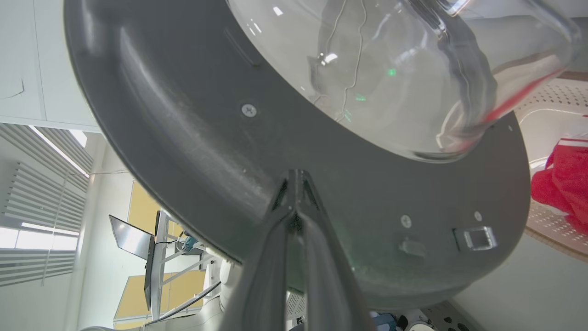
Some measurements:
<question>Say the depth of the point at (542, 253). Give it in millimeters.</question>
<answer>Close to 410mm.</answer>
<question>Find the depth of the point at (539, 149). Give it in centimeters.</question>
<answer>Around 37cm.</answer>
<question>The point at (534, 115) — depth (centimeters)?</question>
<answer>40cm or so.</answer>
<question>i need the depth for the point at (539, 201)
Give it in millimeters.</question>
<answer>I'd estimate 365mm.</answer>
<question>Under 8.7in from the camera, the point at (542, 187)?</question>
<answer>no</answer>
